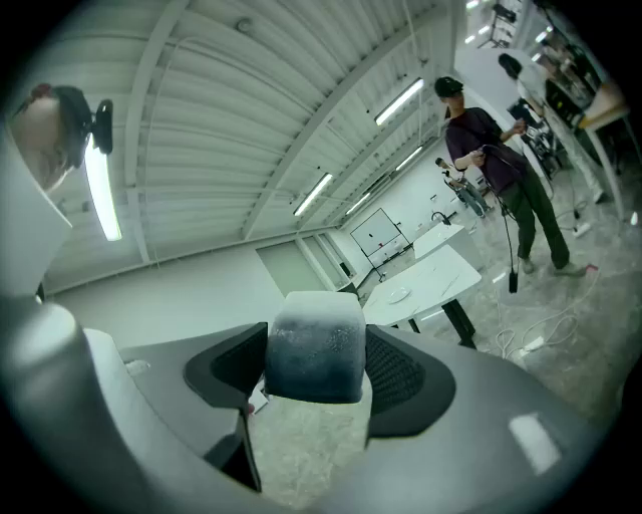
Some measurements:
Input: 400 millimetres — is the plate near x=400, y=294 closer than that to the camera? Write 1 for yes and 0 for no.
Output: 0
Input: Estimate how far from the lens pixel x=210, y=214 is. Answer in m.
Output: 2.125 metres
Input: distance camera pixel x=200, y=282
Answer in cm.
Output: 228.0 centimetres
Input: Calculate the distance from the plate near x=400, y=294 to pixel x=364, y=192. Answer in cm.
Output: 496.1 centimetres
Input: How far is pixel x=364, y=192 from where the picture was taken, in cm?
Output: 501.9 centimetres
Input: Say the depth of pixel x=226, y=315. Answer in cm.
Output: 229.1 centimetres
